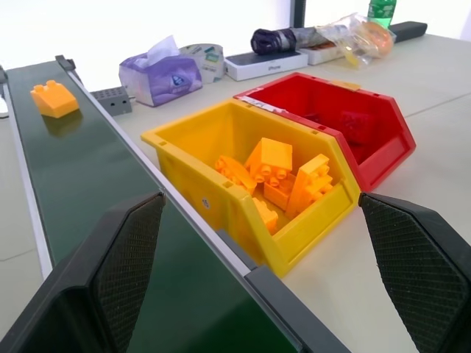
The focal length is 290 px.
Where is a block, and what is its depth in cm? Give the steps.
Location: (54, 102)
Opposite edges: (37, 106), (68, 92)
Span in pixels = √((68 - 37)² + (106 - 92)²) = 34 px
Actual span ≈ 3.7 cm
Distance from the camera = focal length × actual span / span in pixels = 290 × 3.7 / 34 = 31.6 cm
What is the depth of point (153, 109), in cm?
51.6
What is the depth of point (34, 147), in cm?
27.4
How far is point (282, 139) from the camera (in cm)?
29.3
